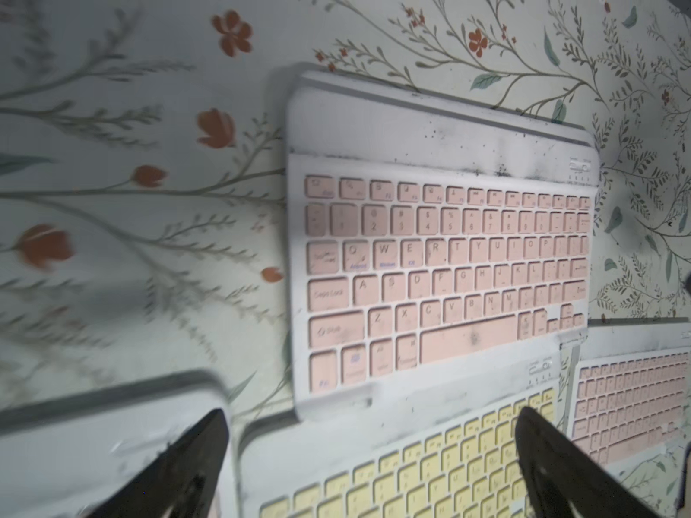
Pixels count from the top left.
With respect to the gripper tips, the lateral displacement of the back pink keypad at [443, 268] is 1.8 inches right.
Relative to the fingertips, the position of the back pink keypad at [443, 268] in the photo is higher.
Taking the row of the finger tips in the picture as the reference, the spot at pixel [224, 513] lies below it.
